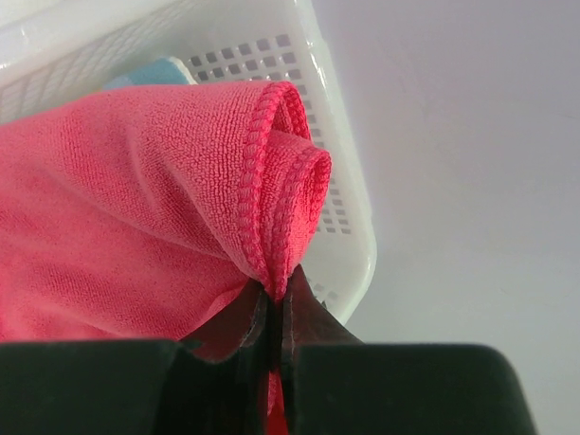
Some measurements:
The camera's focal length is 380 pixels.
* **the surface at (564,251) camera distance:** 227mm
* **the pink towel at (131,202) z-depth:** 139mm
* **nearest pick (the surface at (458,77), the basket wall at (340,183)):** the surface at (458,77)
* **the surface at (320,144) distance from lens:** 259mm
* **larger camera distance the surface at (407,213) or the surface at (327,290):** the surface at (327,290)
